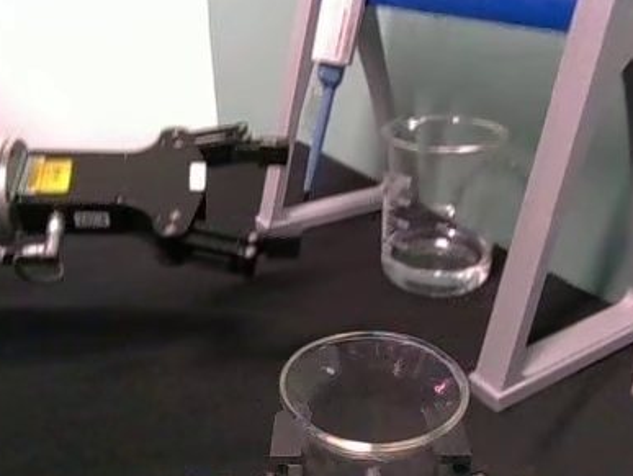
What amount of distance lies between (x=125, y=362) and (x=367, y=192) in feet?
1.038

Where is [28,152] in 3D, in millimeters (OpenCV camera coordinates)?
(-157, -47, 356)

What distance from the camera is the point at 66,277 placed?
52.2 cm

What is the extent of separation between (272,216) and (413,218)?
158mm

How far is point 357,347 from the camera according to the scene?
16.3 cm

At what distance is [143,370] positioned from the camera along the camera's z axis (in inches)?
16.08

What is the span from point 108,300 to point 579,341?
0.334 metres

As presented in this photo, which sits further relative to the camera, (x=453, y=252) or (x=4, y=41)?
(x=4, y=41)

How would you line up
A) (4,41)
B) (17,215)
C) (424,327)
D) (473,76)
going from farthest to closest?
(4,41)
(473,76)
(424,327)
(17,215)

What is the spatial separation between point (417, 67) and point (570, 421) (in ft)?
1.210

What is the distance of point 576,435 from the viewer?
34.6 centimetres

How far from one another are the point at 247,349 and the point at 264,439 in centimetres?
8.5

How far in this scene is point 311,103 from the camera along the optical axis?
603mm

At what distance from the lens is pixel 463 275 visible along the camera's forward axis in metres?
0.482

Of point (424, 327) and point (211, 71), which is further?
point (211, 71)

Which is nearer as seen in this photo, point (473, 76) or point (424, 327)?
point (424, 327)

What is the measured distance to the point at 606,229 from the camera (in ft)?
1.524

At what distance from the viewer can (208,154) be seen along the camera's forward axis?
0.384 meters

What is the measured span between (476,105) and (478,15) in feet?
0.591

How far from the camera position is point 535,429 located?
353mm

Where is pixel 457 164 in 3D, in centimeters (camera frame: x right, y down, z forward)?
(9.6, -5.0, 43.6)

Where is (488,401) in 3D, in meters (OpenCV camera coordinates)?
(0.099, 0.094, 0.369)

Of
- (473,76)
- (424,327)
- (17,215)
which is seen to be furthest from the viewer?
(473,76)
